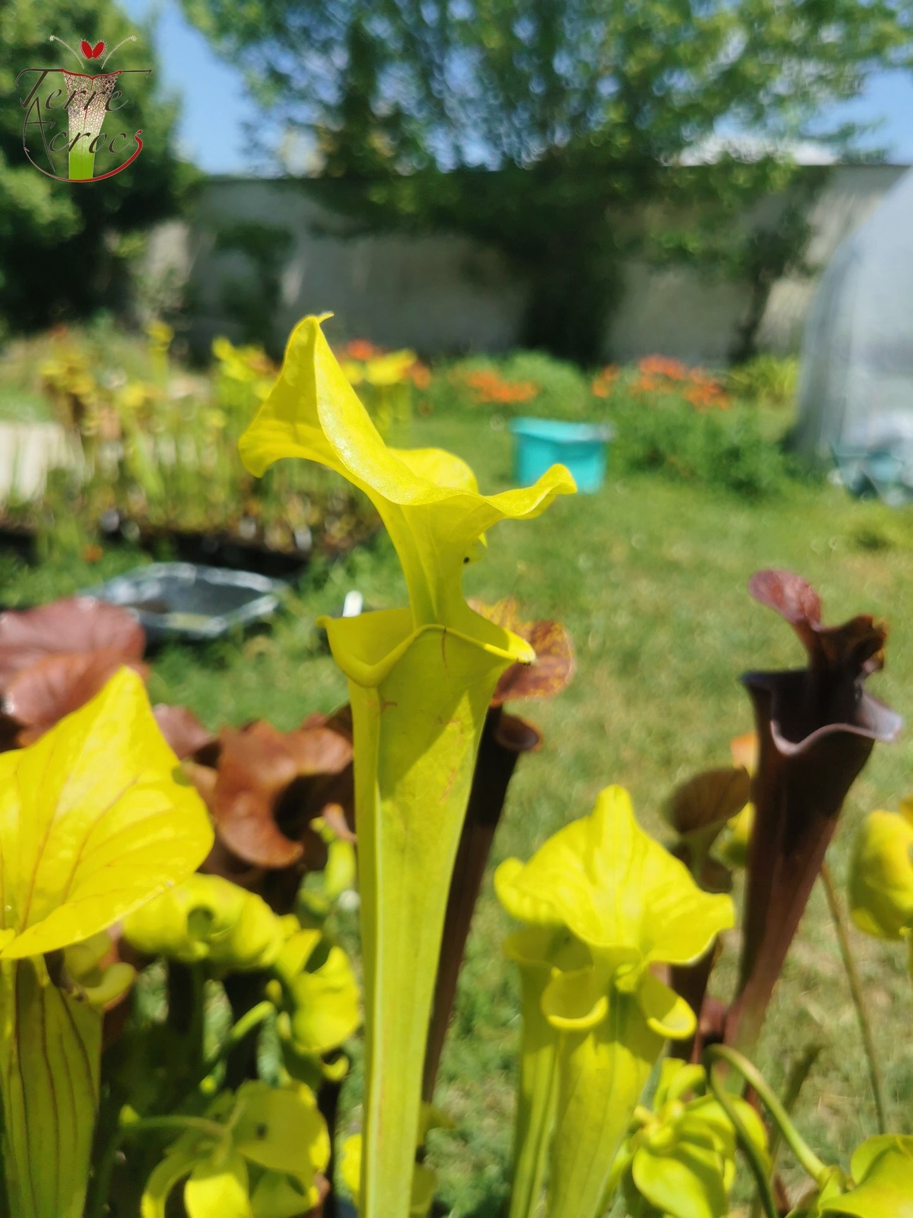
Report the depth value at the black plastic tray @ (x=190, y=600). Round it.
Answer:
9 feet
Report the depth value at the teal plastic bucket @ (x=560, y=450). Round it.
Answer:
14 feet
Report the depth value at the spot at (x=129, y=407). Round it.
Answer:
10 feet
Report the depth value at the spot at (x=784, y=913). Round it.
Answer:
3 feet
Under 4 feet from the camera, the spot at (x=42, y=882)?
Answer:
yep
